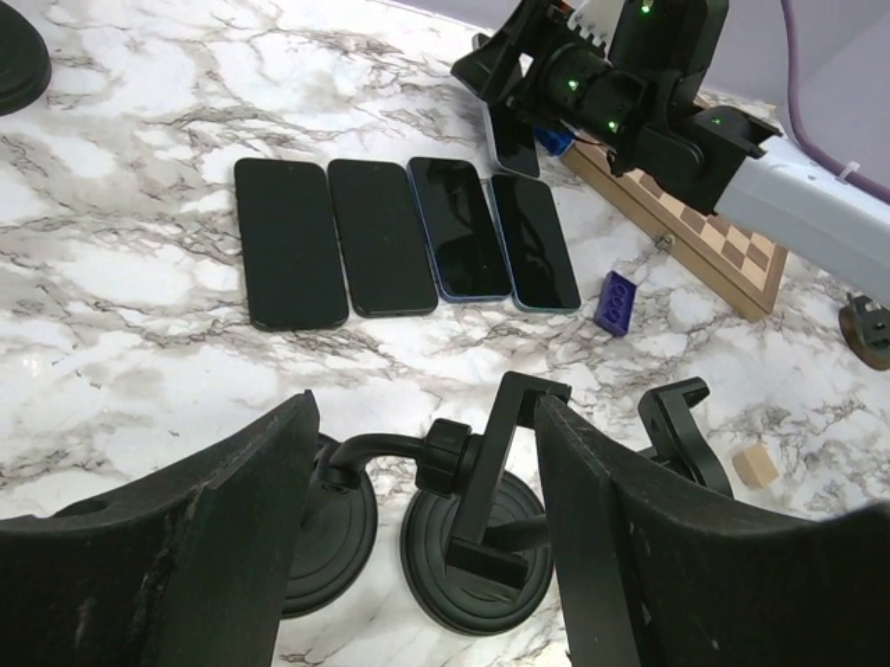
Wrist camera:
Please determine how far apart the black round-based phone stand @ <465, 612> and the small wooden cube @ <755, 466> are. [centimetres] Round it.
Somewhere around 32 cm.

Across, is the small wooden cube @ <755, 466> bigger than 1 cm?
Yes.

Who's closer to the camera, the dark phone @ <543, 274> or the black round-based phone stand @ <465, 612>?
The black round-based phone stand is closest.

